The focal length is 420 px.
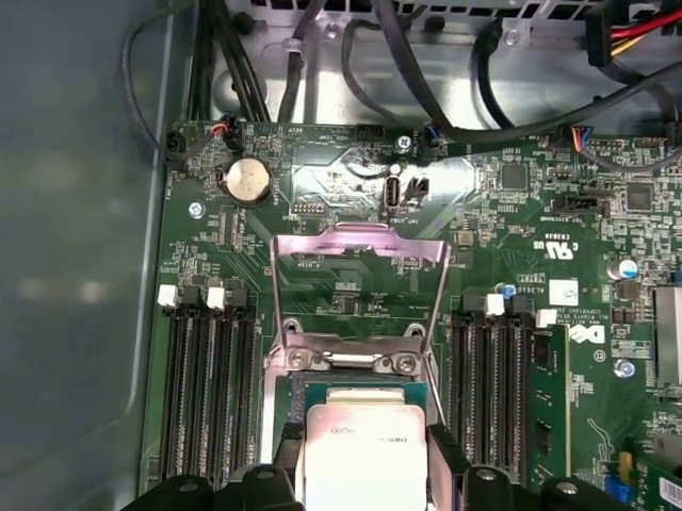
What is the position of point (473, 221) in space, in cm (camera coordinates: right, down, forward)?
(6.1, -1.8, 19.3)

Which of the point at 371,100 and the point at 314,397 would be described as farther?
the point at 371,100

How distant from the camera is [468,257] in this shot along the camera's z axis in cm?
19.2

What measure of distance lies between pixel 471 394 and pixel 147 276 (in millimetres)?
151

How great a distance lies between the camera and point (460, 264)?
0.19m

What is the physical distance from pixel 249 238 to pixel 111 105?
7.5 cm

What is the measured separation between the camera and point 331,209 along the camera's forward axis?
0.20 meters

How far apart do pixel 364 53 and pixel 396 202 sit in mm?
89

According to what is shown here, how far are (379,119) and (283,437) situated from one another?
0.506ft

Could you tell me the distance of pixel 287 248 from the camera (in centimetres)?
14.2

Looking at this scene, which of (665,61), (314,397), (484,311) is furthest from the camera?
(665,61)

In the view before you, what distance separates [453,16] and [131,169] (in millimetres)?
171

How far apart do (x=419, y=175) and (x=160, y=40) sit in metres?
0.13

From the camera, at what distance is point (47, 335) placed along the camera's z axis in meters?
0.13

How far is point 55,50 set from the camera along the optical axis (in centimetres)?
12.4

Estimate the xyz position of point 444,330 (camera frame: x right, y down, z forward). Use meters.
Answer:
(0.046, 0.031, 0.187)

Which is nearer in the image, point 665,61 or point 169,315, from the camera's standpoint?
point 169,315

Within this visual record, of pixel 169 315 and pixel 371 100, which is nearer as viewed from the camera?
pixel 169 315

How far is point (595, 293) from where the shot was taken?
189 millimetres

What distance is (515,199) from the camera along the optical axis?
195mm

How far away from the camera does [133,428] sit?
0.587 feet

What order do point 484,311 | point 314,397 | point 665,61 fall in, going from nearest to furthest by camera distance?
1. point 314,397
2. point 484,311
3. point 665,61

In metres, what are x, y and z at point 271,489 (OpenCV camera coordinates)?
(-0.016, 0.053, 0.097)
